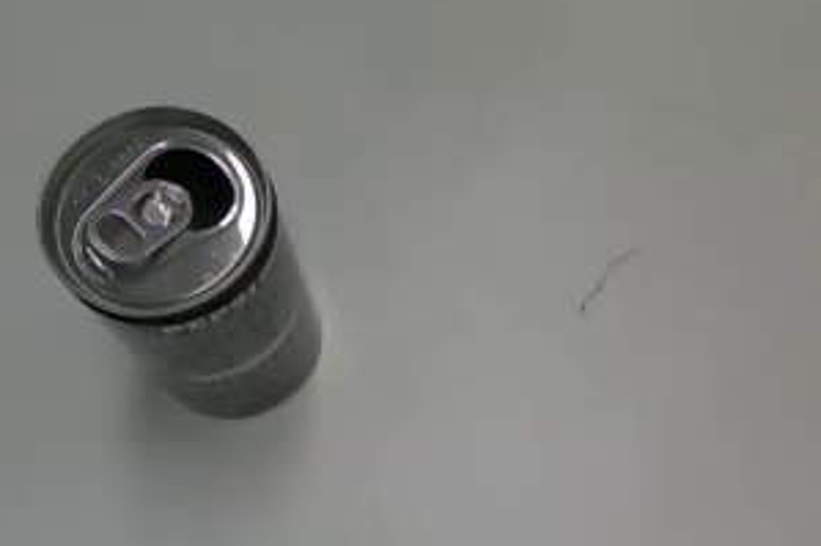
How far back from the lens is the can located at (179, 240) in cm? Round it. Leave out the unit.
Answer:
24
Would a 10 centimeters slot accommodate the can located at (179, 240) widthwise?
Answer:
Yes
